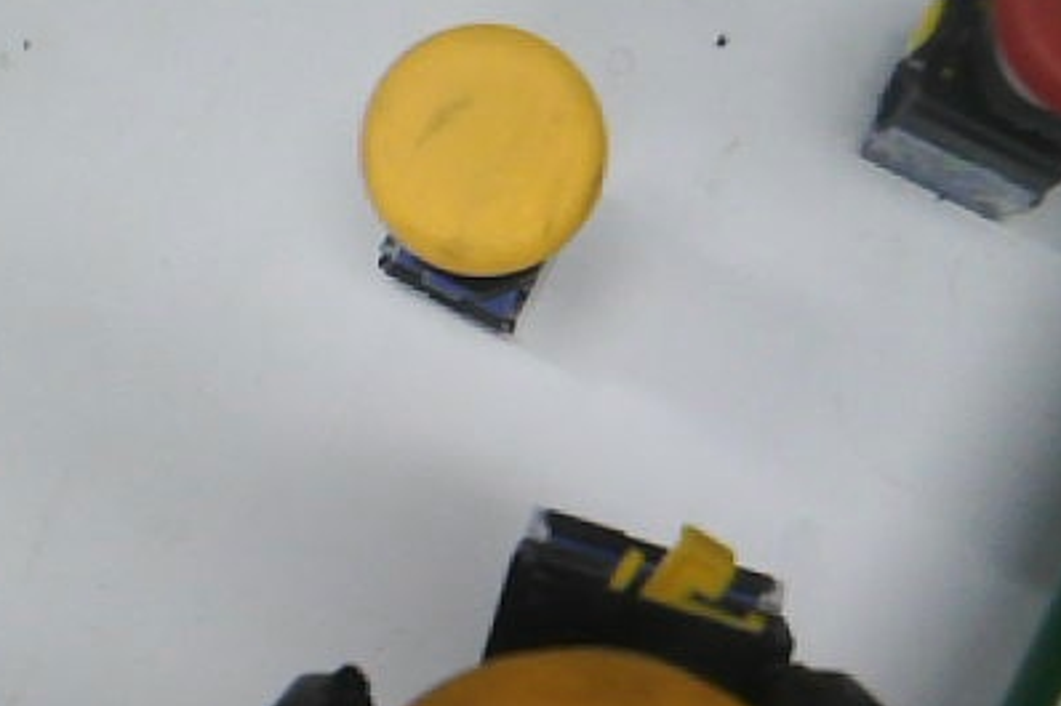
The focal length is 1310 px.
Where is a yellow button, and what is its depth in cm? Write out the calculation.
Position in the image: (486, 131)
Edge pixels: (429, 39), (540, 260)
Size in pixels = √((540 - 429)² + (260 - 39)²) = 247 px
Physical size ≈ 3.8 cm
Depth = focal length × physical size / size in pixels = 1310 × 3.8 / 247 = 20.2 cm
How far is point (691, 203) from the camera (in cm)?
27.7
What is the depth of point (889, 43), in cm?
27.9
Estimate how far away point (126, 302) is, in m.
0.271
